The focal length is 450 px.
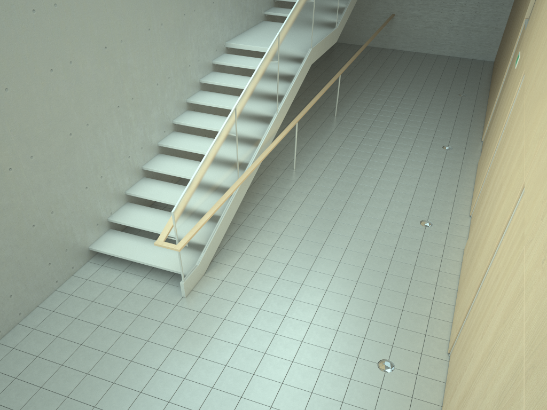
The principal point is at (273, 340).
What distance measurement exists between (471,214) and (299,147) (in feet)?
11.6

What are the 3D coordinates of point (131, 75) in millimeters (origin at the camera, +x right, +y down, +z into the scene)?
(-1840, -3449, 5886)

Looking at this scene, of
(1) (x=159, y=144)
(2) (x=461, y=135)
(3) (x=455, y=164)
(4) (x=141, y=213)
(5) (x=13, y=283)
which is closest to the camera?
(5) (x=13, y=283)

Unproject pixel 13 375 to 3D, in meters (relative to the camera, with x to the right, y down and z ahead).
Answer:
(-2.71, 0.36, 4.72)

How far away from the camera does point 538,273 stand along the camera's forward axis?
2.45 meters

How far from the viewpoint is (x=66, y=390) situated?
4597mm

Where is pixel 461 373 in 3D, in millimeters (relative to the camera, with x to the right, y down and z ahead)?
(1598, 278, 3861)

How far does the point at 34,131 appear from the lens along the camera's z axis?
4743mm

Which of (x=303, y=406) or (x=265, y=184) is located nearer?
(x=303, y=406)

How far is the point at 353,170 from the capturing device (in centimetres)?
808

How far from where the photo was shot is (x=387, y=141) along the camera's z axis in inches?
353

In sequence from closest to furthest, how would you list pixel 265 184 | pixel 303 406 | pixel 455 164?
pixel 303 406 → pixel 265 184 → pixel 455 164

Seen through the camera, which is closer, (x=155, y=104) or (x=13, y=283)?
(x=13, y=283)

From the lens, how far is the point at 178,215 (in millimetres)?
4927

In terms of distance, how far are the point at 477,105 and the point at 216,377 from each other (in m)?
9.65

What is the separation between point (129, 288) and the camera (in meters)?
5.72

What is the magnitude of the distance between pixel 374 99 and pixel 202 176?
7.25 meters

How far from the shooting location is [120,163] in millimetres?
6153

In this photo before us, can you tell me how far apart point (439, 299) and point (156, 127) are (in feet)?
15.5

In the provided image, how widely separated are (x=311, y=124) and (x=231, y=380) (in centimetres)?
693

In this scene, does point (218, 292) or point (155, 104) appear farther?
point (155, 104)

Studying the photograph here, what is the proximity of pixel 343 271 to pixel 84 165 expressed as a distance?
3.49m

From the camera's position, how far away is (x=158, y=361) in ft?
16.0
